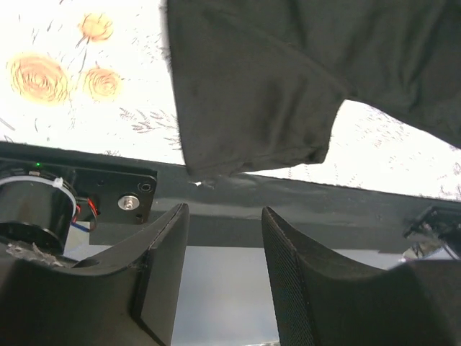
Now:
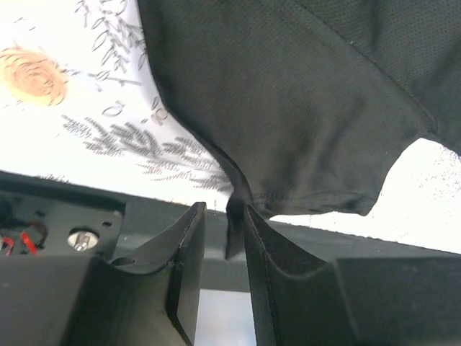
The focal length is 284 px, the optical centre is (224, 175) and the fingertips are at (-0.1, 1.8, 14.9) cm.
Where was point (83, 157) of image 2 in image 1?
[131, 136]
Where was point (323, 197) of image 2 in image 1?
[291, 152]
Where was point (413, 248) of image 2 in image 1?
[375, 193]
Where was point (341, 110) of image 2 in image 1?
[292, 86]
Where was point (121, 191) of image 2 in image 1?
[154, 160]
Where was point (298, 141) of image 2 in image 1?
[268, 110]
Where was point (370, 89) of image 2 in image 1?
[307, 70]
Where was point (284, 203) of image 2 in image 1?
[264, 159]
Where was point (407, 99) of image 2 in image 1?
[332, 75]
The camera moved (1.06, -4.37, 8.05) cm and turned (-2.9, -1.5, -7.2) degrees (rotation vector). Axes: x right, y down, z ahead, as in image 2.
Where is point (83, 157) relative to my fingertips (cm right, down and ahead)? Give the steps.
Same point in image 1: (131, 136)
Lens distortion: small
With the camera's turn undone = (131, 136) rotated by (2.9, 1.5, 7.2) degrees = (145, 111)
Shift in x = 145 − 83 = 62 px
Pixels from centre = 145 − 224 = -79 px
Depth = (focal length × move right − pixels from centre × move ahead) / shift = (284 × 1.06 − (-79) × 8.05) / 62 = (301.04 − (-635.95)) / 62 = 936.99 / 62 = 15.1 cm
Right of the camera = (x − centre x) × depth / focal length = (83 − 224) × 15.1 / 284 = -7.5 cm
Down from the camera = (y − centre y) × depth / focal length = (157 − 175) × 15.1 / 284 = -1.0 cm
Offset = (right, down, depth) − fingertips = (-7.5, -1.0, 15.1) − (-0.1, 1.8, 14.9) = (-7.4, -2.8, 0.2) cm
Between the fingers? no
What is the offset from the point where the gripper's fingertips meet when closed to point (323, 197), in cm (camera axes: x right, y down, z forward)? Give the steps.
Same point in image 1: (291, 152)
Lens distortion: small
With the camera's turn undone = (291, 152) rotated by (2.9, 1.5, 7.2) degrees = (303, 146)
Shift in y = 146 − 197 = -51 px
Pixels from centre = 146 − 175 = -29 px
Depth = (focal length × move down − pixels from centre × move ahead) / shift = (284 × (-4.37) − (-29) × 8.05) / (-51) = (-1241.08 − (-233.45)) / (-51) = -1007.63 / (-51) = 19.8 cm
Right of the camera = (x − centre x) × depth / focal length = (323 − 224) × 19.8 / 284 = 6.9 cm
Down from the camera = (y − centre y) × depth / focal length = (197 − 175) × 19.8 / 284 = 1.5 cm
Offset = (right, down, depth) − fingertips = (6.9, 1.5, 19.8) − (-0.1, 1.8, 14.9) = (7.0, -0.3, 4.9) cm
Between the fingers? no
